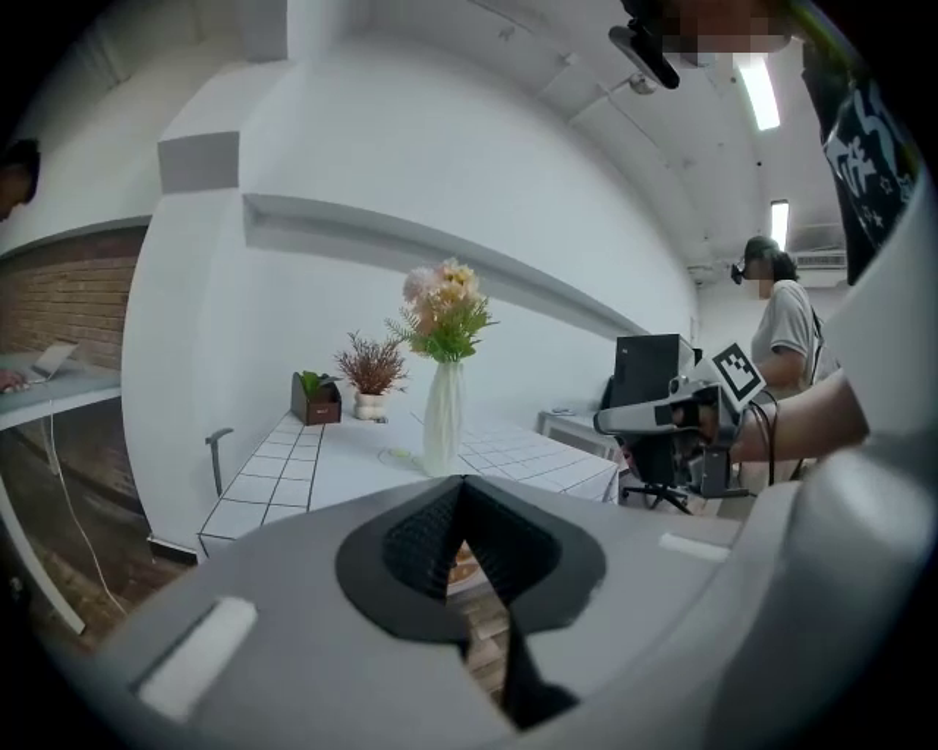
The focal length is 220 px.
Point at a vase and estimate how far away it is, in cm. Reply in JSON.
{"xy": [444, 405], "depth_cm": 36.8}
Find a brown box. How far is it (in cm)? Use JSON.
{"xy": [320, 410], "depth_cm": 52.7}
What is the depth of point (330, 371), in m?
0.79
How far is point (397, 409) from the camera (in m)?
0.87
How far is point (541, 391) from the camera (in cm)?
128.4
